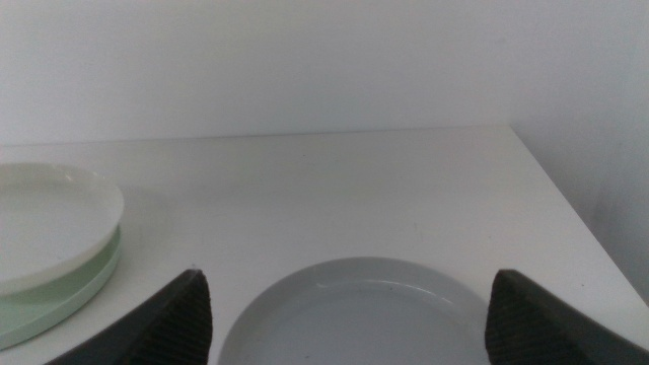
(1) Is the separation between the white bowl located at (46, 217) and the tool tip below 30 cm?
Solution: no
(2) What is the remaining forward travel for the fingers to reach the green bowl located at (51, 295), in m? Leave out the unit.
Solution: 0.214
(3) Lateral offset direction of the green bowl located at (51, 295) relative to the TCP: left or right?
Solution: left
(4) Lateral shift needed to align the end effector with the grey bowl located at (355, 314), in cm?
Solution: right: 1.5
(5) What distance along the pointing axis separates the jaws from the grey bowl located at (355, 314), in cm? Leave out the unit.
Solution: 18.6
